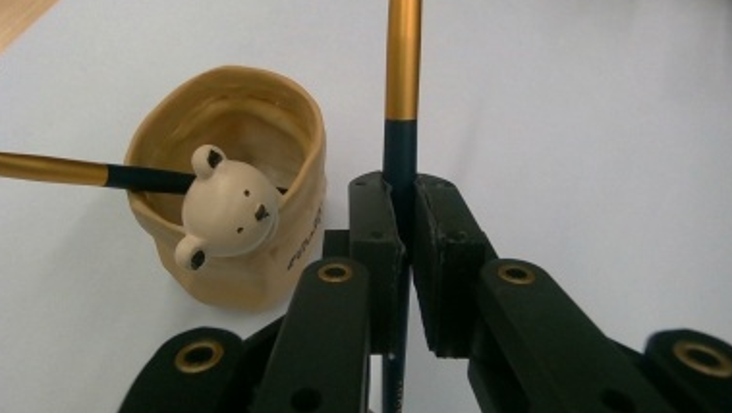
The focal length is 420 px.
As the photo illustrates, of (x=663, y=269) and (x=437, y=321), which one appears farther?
(x=663, y=269)

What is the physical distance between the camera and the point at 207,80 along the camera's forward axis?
164 mm

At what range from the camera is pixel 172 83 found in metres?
0.256

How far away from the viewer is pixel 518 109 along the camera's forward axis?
0.271m

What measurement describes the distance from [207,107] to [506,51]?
21.5 cm

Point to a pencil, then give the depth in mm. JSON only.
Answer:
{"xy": [47, 165], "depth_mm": 112}

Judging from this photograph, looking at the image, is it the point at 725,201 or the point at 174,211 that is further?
the point at 725,201

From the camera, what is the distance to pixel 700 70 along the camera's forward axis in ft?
0.988

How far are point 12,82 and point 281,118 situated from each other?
0.190 m

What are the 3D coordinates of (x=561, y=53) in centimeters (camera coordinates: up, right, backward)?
(10.8, 13.8, -29.6)

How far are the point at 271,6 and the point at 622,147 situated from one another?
9.93 inches

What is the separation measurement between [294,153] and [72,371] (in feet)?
0.455

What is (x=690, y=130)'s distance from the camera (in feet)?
0.906

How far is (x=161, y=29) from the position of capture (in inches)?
10.79

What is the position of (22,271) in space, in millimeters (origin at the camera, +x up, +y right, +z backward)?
(-32, -167, -199)

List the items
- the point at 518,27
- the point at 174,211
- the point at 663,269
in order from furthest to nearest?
the point at 518,27 → the point at 663,269 → the point at 174,211

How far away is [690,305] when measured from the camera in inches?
8.82

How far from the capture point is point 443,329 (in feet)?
0.245
